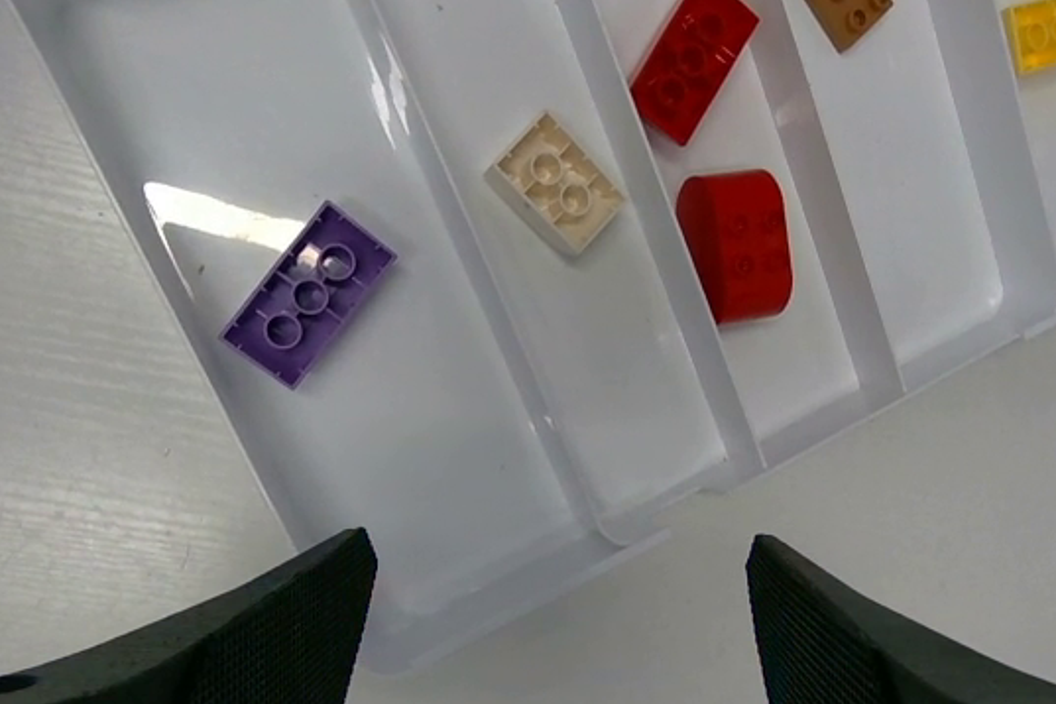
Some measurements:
### What is the real-world size of the purple lego at pixel [329, 270] at its longest, in centimetres? Just the number.
6.3

### I need the actual distance from the red lego at pixel [689, 63] to the purple lego at pixel [329, 270], not the on-screen one. Measure in centimetres. Just the number.
16.8

